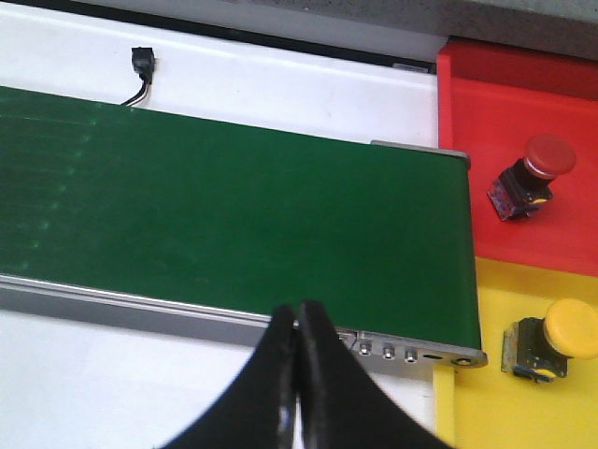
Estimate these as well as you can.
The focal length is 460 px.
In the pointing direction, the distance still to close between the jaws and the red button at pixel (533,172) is 25.4 cm.
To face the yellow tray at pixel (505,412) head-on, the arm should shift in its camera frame down.
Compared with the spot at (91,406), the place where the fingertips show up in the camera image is higher.
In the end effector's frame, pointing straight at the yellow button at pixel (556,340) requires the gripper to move down.
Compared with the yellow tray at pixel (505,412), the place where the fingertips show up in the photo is higher.
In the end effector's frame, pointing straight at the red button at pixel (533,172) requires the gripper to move down.
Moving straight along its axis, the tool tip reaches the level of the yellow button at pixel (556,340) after 14.1 cm.
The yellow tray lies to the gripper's right.
